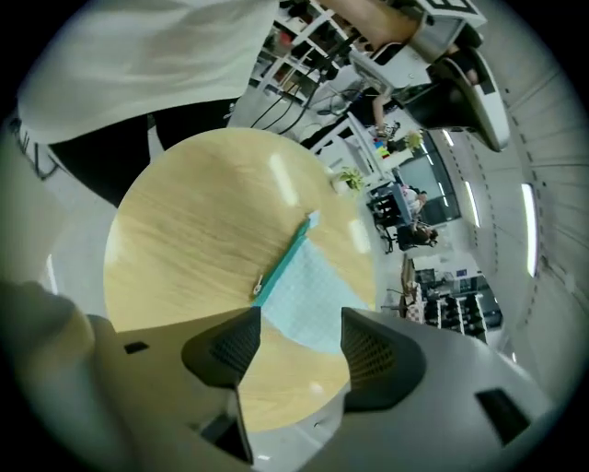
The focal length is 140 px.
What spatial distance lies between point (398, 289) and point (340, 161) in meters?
3.440

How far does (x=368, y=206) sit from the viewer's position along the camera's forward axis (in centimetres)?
291.2

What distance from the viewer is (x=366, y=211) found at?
2760mm

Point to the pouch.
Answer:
[317, 295]

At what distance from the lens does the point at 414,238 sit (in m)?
2.402

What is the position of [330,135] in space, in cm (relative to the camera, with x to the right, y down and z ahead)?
(29.6, -90.7, 102.9)

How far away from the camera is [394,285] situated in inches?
115.81

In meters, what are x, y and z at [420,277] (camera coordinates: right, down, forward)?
(5.107, 1.584, 4.525)

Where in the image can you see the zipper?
(282, 260)

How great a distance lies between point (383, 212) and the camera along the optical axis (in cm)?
308.8

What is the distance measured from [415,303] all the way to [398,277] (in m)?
1.847

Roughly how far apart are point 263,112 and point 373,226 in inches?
111.85

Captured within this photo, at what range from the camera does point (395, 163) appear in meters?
0.900

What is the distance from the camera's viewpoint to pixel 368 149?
0.852 meters

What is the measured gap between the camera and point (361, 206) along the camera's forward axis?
2.624 metres
